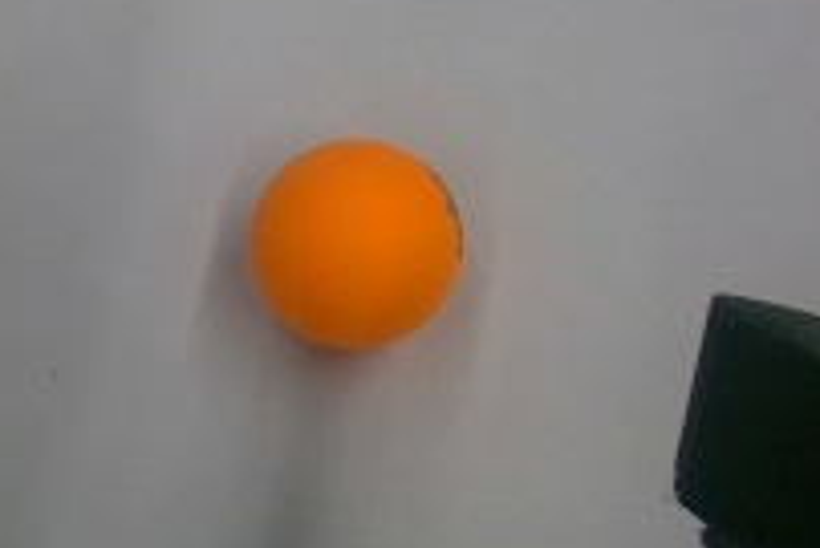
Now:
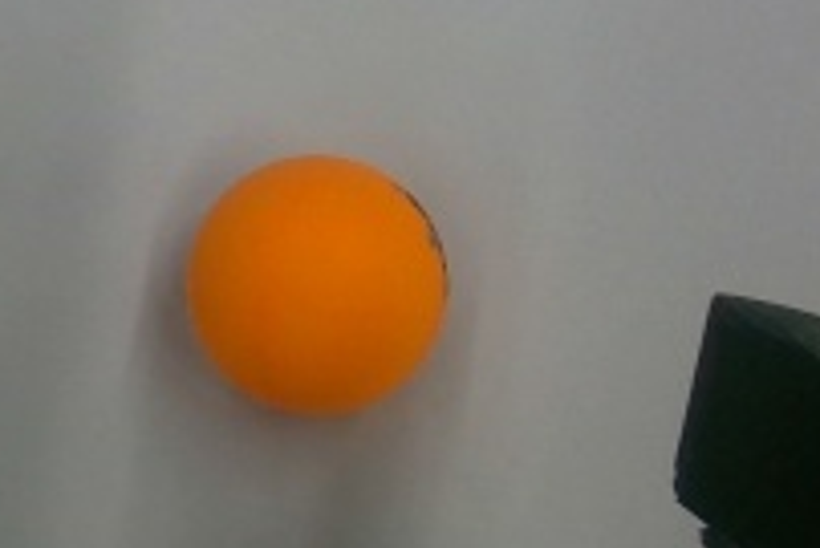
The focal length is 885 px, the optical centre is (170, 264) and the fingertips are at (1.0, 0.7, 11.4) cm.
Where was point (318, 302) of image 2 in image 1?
[353, 256]
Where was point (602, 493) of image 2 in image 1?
[603, 449]
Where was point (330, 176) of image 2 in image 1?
[365, 157]
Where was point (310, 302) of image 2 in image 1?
[347, 256]
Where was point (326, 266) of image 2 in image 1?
[361, 226]
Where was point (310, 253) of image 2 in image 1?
[348, 216]
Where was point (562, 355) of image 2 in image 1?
[568, 324]
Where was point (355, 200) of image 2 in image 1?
[385, 177]
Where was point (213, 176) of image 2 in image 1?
[267, 167]
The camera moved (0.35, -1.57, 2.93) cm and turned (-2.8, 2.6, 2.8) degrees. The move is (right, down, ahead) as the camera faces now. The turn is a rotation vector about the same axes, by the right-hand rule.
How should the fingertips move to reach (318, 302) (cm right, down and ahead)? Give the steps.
Match in image 1: (353, 256)
Lens distortion: small
Corrected for the turn = (353, 256) rotated by (2.8, -2.6, -2.8) degrees = (310, 205)
Parallax in y = 205 - 302 = -97 px
Pixels from centre = 205 - 264 = -59 px
Depth = (focal length * move down - pixels from centre * move ahead) / parallax = (885 * (-1.57) - (-59) * 2.93) / (-97) = (-1389.45 - (-172.87)) / (-97) = -1216.58 / (-97) = 12.5 cm
Right of the camera = (x - centre x) * depth / focal length = (318 - 170) * 12.5 / 885 = 2.1 cm
Down from the camera = (y - centre y) * depth / focal length = (302 - 264) * 12.5 / 885 = 0.5 cm
Offset = (right, down, depth) - fingertips = (2.1, 0.5, 12.5) - (1.0, 0.7, 11.4) = (1.1, -0.2, 1.1) cm
Between the fingers? maybe
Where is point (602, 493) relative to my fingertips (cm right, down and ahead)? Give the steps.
Match in image 1: (603, 449)
Lens distortion: small
Corrected for the turn = (603, 449) rotated by (2.8, -2.6, -2.8) degrees = (558, 381)
Parallax in y = 381 - 493 = -112 px
Pixels from centre = 381 - 264 = 117 px
Depth = (focal length * move down - pixels from centre * move ahead) / parallax = (885 * (-1.57) - 117 * 2.93) / (-112) = (-1389.45 - 342.81) / (-112) = -1732.26 / (-112) = 15.5 cm
Right of the camera = (x - centre x) * depth / focal length = (602 - 170) * 15.5 / 885 = 7.6 cm
Down from the camera = (y - centre y) * depth / focal length = (493 - 264) * 15.5 / 885 = 4.0 cm
Offset = (right, down, depth) - fingertips = (7.6, 4.0, 15.5) - (1.0, 0.7, 11.4) = (6.6, 3.3, 4.1) cm
Between the fingers? no
